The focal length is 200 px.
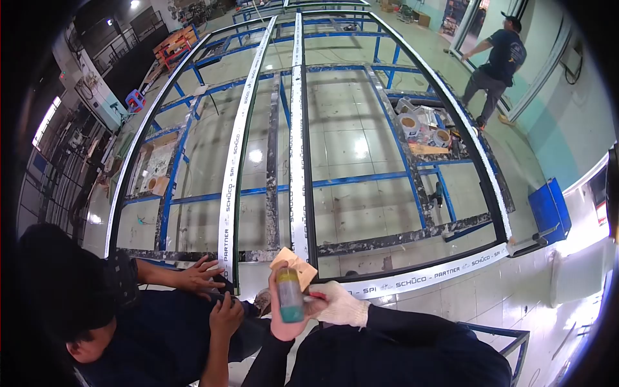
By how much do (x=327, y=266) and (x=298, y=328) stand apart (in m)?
1.17

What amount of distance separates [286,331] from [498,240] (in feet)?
3.16

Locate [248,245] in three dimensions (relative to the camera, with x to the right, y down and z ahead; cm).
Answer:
(-56.9, 41.5, 149.5)

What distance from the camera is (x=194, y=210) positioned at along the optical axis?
159.3cm

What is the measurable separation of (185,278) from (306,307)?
47.8 cm

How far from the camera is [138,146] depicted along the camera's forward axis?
951 millimetres

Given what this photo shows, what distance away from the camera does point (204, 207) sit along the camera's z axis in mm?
1608

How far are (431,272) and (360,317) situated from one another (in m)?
0.39

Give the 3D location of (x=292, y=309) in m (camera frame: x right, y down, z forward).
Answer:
(-0.040, 0.173, 0.258)

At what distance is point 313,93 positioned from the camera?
2.19 metres

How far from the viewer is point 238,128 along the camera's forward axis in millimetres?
860

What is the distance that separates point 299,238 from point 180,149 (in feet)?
2.94

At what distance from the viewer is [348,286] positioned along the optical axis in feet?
1.87

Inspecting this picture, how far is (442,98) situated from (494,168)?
0.54 meters

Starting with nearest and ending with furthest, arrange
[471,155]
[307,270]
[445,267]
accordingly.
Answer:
[307,270] < [445,267] < [471,155]

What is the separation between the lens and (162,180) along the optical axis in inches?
31.52

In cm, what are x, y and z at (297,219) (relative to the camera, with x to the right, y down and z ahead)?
(-7.3, 8.7, 66.9)

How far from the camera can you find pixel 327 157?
1.80 meters

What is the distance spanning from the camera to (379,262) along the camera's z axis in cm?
141.9

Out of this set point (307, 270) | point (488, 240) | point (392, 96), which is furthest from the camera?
point (488, 240)

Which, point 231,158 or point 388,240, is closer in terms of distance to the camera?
point 388,240

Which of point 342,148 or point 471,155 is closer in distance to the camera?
point 471,155

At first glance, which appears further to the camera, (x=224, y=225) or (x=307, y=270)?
(x=224, y=225)
